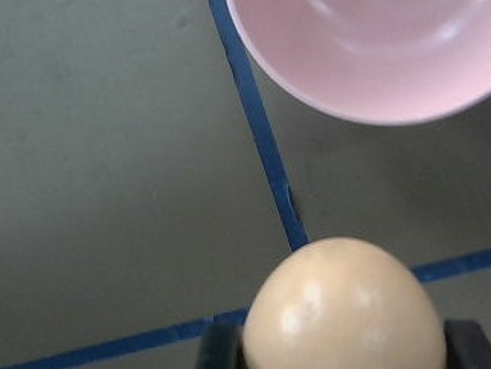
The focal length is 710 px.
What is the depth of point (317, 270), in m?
0.145
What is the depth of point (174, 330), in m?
0.380
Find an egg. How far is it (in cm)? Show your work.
Location: (343, 331)
Edges: (244, 355), (444, 355)
Size in pixels = 444 - 244 = 200 px
Real size ≈ 4.0 cm
Depth = focal length * real size / size in pixels = 710 * 4.0 / 200 = 14.2 cm
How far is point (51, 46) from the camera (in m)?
0.357
